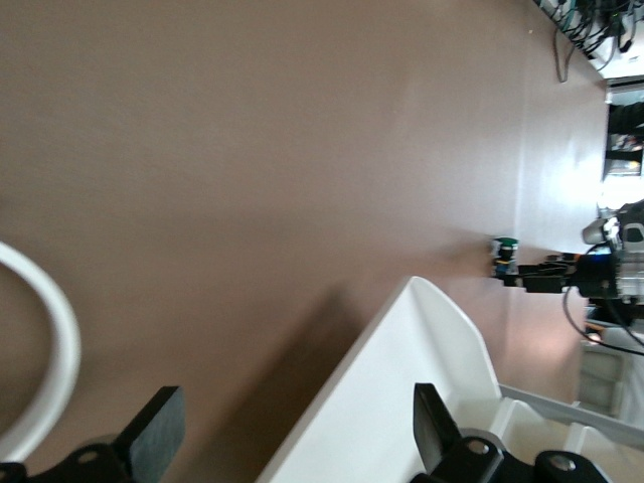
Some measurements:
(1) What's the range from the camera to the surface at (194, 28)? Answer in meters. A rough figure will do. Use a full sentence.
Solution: In camera coordinates, the surface at (194, 28) has a depth of 0.29 m.
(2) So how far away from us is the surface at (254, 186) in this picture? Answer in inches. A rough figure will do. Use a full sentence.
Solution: The surface at (254, 186) is at a depth of 14 in.
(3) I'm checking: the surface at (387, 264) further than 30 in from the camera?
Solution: no
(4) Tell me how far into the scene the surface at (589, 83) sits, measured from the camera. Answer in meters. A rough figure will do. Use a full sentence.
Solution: Looking through the camera, the surface at (589, 83) is about 1.12 m away.
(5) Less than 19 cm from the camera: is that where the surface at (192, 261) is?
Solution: no
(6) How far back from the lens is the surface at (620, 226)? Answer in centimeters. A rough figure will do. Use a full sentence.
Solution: From the lens, the surface at (620, 226) is about 56 cm away.
